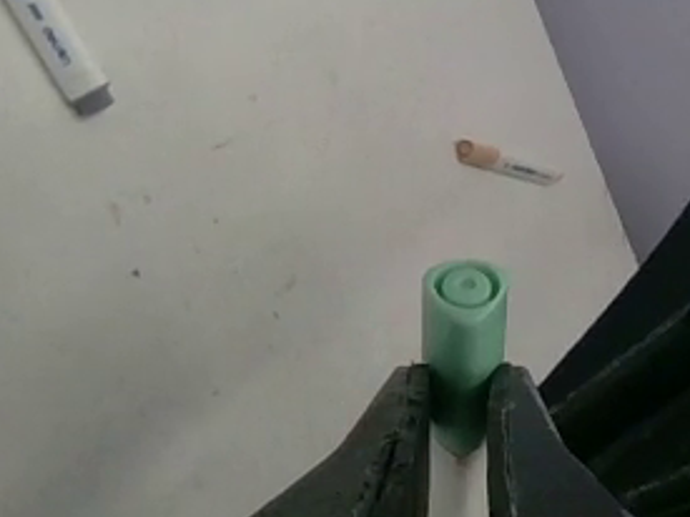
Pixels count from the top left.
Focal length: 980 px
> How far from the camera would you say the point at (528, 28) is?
Looking through the camera, the point at (528, 28) is about 67.5 cm away.
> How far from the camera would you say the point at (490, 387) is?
Looking through the camera, the point at (490, 387) is about 13.7 cm away.
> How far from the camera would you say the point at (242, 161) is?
Looking through the camera, the point at (242, 161) is about 38.2 cm away.
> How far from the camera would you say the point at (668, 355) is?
Looking through the camera, the point at (668, 355) is about 17.8 cm away.
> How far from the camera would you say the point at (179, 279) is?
Looking through the camera, the point at (179, 279) is about 34.1 cm away.
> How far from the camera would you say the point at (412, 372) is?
Looking through the camera, the point at (412, 372) is about 14.0 cm away.
